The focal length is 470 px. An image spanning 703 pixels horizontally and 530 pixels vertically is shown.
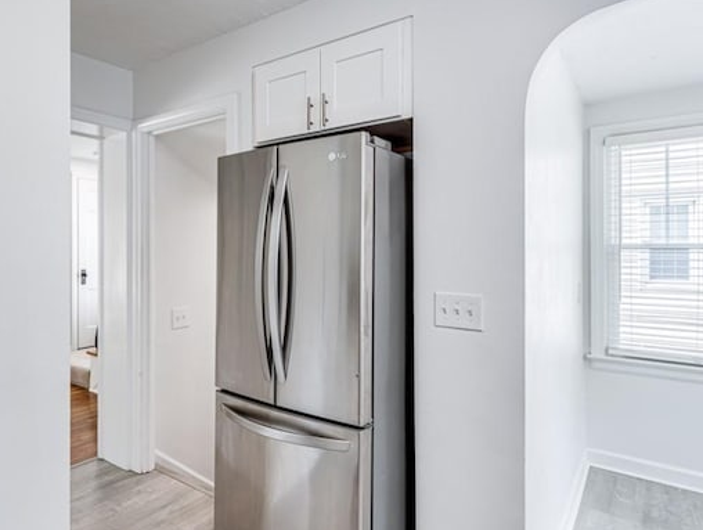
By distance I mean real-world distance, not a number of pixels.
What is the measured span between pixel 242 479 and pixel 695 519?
2.39 metres

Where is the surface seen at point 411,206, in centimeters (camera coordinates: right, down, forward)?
(23, -23, 189)

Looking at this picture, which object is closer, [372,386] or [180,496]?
[372,386]

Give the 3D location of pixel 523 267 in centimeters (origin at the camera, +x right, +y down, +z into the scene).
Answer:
(56, 1, 160)

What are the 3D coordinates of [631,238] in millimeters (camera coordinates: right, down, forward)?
(1803, -178, 3212)

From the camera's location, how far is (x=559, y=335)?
2.35 metres

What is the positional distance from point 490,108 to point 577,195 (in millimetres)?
1686

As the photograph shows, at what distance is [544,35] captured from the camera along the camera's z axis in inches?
60.5

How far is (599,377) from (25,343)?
3.27 meters

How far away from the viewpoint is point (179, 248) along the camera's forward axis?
2976 mm

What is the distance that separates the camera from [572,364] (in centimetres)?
281

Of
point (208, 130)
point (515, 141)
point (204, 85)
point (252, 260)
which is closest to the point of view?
point (515, 141)

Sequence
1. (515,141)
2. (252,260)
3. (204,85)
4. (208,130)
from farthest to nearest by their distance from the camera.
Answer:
1. (208,130)
2. (204,85)
3. (252,260)
4. (515,141)

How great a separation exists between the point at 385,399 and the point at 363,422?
13cm

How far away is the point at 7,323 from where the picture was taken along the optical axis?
4.63 feet

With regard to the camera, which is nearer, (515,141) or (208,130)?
(515,141)

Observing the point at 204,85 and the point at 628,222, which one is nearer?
the point at 204,85

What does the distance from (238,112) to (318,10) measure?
2.01 ft

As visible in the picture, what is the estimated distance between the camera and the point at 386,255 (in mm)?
1731

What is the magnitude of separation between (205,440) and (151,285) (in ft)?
3.76

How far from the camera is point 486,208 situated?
1.66m

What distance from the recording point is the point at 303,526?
1.80 metres

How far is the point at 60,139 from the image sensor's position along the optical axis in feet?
4.99
